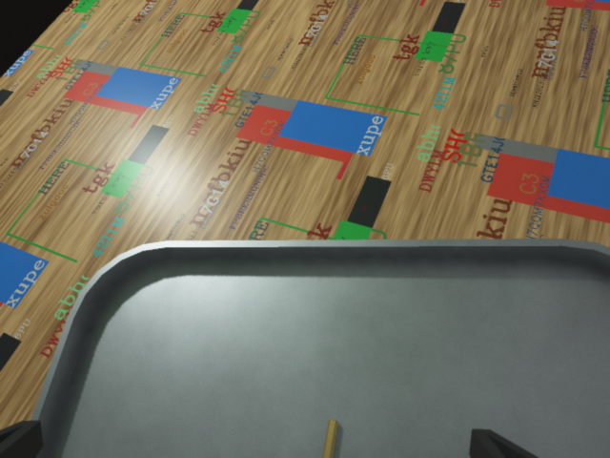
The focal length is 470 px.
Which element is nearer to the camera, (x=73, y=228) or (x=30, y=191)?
(x=73, y=228)

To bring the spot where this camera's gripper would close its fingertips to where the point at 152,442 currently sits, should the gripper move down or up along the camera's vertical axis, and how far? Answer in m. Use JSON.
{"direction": "down", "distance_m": 0.049}

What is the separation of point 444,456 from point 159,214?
0.196 m

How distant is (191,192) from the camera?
11.08 inches

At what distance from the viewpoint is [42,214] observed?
0.296 metres

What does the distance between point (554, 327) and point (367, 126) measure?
0.149 meters

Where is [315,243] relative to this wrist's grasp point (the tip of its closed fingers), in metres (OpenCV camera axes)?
(0.016, -0.038, 0.126)

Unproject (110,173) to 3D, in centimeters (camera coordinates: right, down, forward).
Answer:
(-12.6, -3.6, 30.3)

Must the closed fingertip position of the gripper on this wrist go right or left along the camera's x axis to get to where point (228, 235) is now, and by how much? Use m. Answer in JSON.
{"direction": "left", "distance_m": 0.032}

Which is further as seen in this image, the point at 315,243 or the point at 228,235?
the point at 228,235

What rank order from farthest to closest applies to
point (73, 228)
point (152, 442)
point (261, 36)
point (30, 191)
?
point (261, 36), point (30, 191), point (73, 228), point (152, 442)

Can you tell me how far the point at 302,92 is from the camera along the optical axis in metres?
0.306

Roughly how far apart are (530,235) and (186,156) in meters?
0.204

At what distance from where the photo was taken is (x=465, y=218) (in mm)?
238

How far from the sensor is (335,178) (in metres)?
0.266

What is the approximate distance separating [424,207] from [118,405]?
0.180m

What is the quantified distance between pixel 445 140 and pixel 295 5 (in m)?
0.173

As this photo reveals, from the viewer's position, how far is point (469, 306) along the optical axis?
0.695 ft

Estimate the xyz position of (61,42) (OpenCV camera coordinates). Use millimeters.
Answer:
(-203, -156, 390)

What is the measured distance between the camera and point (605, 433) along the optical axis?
0.584 ft

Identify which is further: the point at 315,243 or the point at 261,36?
the point at 261,36

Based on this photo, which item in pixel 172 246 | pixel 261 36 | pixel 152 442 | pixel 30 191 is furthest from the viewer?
pixel 261 36

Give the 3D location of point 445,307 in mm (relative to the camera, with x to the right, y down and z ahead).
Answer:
(64, 36, 214)

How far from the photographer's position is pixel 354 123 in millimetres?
284

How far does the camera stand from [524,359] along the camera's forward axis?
196mm

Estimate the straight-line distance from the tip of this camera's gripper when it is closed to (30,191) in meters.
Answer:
0.276

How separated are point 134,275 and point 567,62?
0.278m
